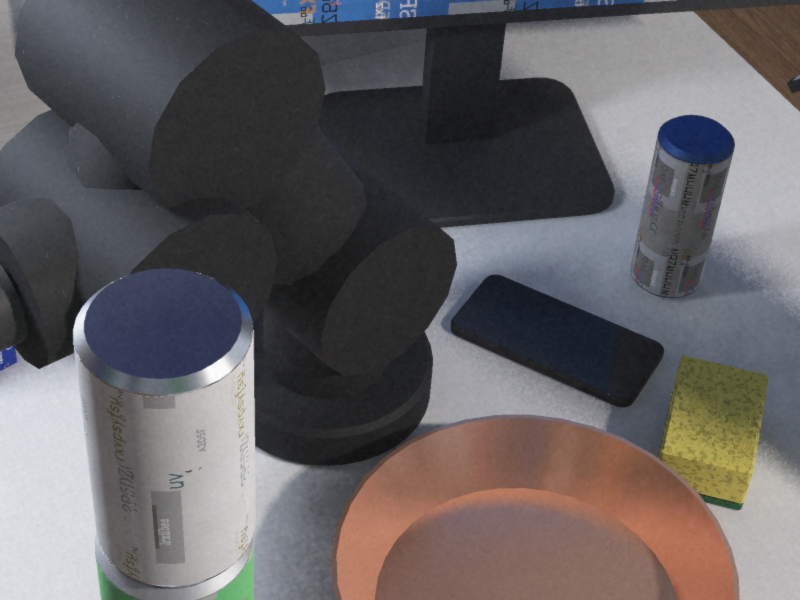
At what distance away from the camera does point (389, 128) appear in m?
1.310

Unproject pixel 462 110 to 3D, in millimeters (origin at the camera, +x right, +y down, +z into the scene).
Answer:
(49, -148, 1281)

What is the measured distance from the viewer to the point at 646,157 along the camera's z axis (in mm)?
1317

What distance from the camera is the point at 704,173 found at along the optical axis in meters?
1.112

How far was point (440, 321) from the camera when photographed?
1168 mm

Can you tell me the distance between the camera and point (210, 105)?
788 millimetres

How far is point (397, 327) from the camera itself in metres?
1.018

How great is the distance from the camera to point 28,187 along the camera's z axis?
83.9cm

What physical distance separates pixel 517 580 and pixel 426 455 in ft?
0.317

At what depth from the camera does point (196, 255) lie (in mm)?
819

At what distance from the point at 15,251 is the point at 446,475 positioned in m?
0.350

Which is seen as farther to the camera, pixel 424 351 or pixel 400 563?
pixel 424 351

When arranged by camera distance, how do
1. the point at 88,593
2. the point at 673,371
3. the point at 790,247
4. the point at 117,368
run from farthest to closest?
the point at 790,247
the point at 673,371
the point at 88,593
the point at 117,368

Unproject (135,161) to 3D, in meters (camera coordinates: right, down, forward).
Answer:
(-0.128, -0.067, 0.790)

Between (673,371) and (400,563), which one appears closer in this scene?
(400,563)

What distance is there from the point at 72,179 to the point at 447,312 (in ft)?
1.330

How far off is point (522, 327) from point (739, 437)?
183 mm
